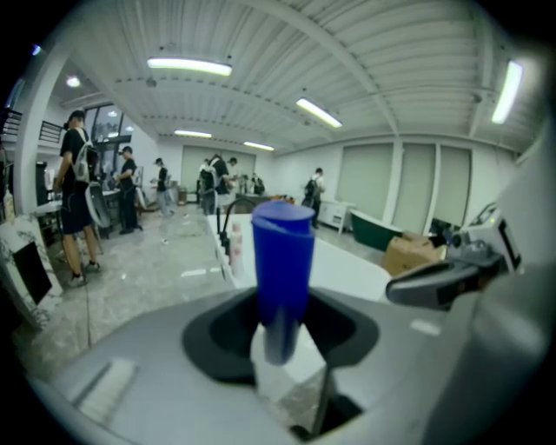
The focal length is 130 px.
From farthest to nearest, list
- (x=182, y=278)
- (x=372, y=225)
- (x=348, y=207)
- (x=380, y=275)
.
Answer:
(x=348, y=207) → (x=372, y=225) → (x=182, y=278) → (x=380, y=275)

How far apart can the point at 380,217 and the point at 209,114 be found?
5.380 metres

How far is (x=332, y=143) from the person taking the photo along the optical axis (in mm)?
3800

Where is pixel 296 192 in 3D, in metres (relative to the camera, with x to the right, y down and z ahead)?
(0.749, -1.233, 5.344)

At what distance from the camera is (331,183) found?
3.980 m

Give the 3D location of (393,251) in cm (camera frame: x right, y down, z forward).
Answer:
(158.4, 40.8, 143.6)

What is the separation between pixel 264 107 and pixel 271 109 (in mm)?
167

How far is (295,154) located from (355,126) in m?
2.886

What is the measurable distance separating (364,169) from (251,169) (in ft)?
14.437

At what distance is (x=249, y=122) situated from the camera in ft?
11.085

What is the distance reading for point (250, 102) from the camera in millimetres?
2125

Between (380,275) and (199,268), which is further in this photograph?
(199,268)

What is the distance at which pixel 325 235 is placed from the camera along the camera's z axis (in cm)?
299.1

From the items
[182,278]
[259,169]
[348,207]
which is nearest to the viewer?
[182,278]

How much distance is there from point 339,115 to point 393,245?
2979 millimetres

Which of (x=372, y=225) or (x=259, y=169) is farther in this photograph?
(x=259, y=169)

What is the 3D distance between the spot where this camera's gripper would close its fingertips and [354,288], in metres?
0.556

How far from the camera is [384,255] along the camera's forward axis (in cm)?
221.6

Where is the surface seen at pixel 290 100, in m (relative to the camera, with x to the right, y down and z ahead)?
(0.253, -2.590, 2.184)

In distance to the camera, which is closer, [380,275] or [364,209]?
[380,275]

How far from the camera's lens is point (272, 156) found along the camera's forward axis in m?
5.757

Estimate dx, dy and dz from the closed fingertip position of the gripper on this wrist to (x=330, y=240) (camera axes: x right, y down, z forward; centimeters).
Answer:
(112.6, 34.7, 262.7)

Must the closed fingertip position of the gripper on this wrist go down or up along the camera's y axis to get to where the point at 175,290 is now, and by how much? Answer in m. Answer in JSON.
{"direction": "down", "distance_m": 0.564}

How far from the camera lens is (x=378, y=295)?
17.10 inches

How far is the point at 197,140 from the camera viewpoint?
13.762 ft

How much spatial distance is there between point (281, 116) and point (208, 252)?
126.46 inches

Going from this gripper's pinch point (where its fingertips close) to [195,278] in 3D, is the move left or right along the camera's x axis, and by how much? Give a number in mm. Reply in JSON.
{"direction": "left", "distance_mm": 840}
